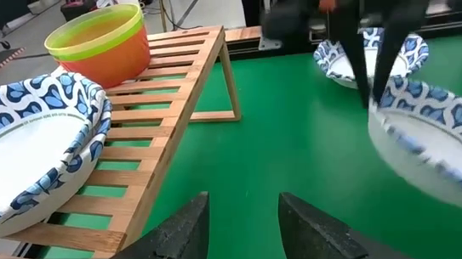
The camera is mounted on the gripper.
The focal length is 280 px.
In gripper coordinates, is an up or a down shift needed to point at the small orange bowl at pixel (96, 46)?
Up
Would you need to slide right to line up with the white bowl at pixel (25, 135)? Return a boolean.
False
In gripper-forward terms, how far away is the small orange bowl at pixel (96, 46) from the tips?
21.8 centimeters
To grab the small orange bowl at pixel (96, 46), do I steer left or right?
Left
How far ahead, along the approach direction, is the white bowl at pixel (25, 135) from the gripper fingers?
16.6 centimeters
